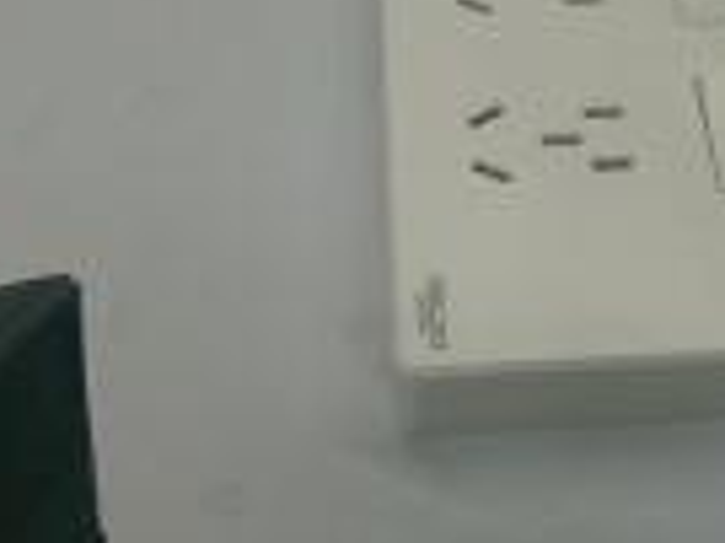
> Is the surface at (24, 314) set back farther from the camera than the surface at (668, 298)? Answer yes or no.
No.
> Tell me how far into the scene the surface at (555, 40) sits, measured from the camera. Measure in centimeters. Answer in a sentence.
The z-distance from the camera to the surface at (555, 40) is 24 cm.
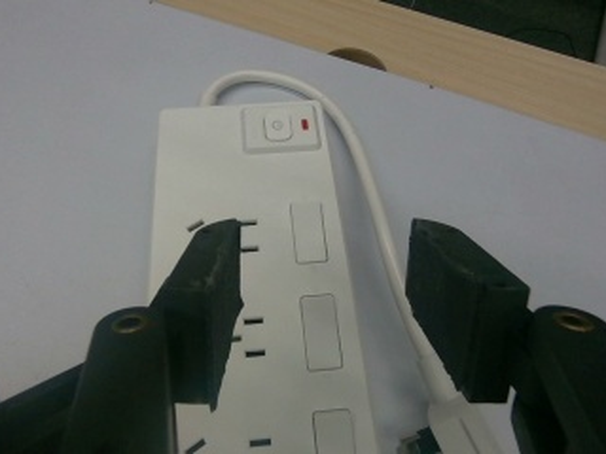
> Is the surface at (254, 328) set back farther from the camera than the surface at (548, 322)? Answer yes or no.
Yes.
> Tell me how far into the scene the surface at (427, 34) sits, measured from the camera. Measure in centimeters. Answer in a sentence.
The z-distance from the camera to the surface at (427, 34) is 31 cm.
